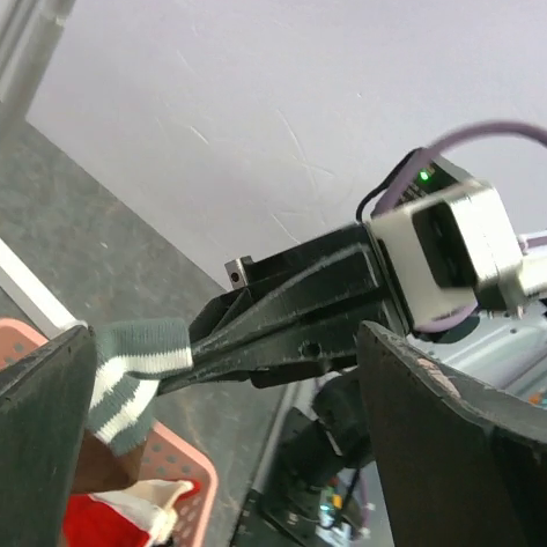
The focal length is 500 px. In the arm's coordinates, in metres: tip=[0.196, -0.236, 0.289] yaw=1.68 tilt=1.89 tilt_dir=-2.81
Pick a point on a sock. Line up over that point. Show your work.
Sock: pixel (142, 345)
Going straight down, the gripper lands: below the picture
Gap right in the picture ≈ -0.005 m
Gap up in the picture ≈ 0.056 m
Picture right, in the arm's axes = (cos(yaw), sin(yaw)) = (cos(1.68), sin(1.68)) = (-0.109, 0.994)
Picture up, in the arm's axes = (-sin(yaw), cos(yaw)) = (-0.994, -0.109)
Move = gap right * picture right + gap up * picture up = -0.005 * (-0.109, 0.994) + 0.056 * (-0.994, -0.109) = (-0.055, -0.011) m
New position = tip + move = (0.196, -0.236) + (-0.055, -0.011) = (0.141, -0.247) m
Length of the move = sqrt((-0.055)^2 + (-0.011)^2) = 0.056 m
Lined up before moving (within 0.02 m)? 0.056 >= 0.02, so no
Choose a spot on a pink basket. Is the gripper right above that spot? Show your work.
Pink basket: pixel (7, 339)
Going straight down, the gripper lands: below the picture
Gap right in the picture ≈ -0.063 m
Gap up in the picture ≈ 0.187 m
Picture right, in the arm's axes = (cos(yaw), sin(yaw)) = (cos(1.68), sin(1.68)) = (-0.109, 0.994)
Picture up, in the arm's axes = (-sin(yaw), cos(yaw)) = (-0.994, -0.109)
Move = gap right * picture right + gap up * picture up = -0.063 * (-0.109, 0.994) + 0.187 * (-0.994, -0.109) = (-0.179, -0.083) m
New position = tip + move = (0.196, -0.236) + (-0.179, -0.083) = (0.017, -0.319) m
Length of the move = sqrt((-0.179)^2 + (-0.083)^2) = 0.197 m
Lined up (within 0.02 m)? 0.197 >= 0.02, so no
